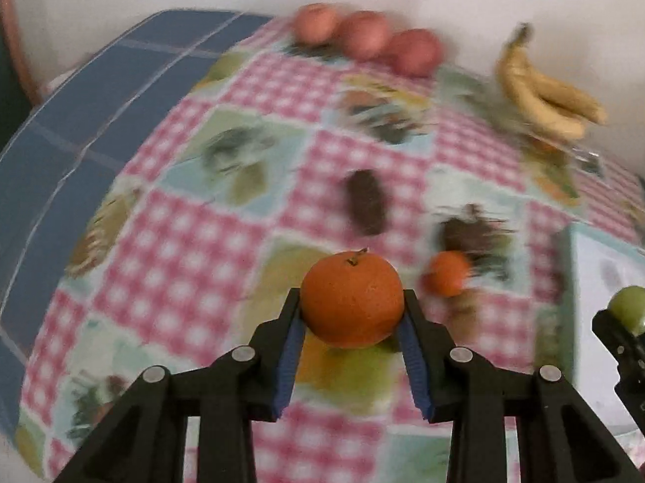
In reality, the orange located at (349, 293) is 3.5 cm wide.
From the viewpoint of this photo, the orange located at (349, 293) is 9.4 cm away.
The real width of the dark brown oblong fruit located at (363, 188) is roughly 3.1 cm.
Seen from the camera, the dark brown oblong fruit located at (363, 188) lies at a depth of 23.9 cm.
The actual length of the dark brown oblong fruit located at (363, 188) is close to 5.3 cm.
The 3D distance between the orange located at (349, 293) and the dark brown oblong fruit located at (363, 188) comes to 15.2 cm.
